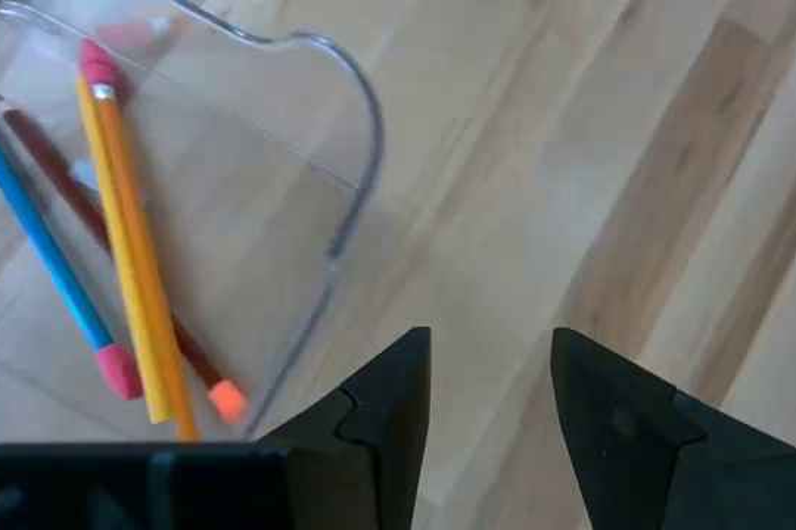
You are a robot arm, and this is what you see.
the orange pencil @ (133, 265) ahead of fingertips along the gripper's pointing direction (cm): 9.2
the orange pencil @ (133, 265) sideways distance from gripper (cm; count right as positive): -14.7
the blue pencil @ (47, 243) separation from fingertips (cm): 21.8
